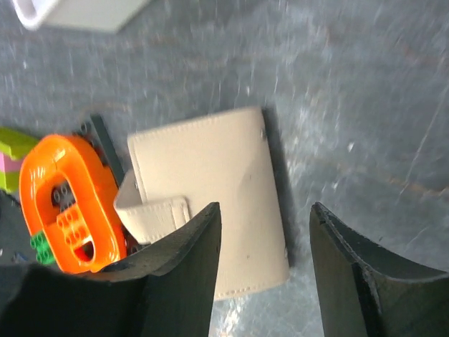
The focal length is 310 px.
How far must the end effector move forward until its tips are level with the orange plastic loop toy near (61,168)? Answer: 8.5 cm
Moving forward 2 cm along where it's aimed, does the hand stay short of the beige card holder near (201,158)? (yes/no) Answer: yes
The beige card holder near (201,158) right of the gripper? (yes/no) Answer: no
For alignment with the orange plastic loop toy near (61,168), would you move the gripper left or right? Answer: left
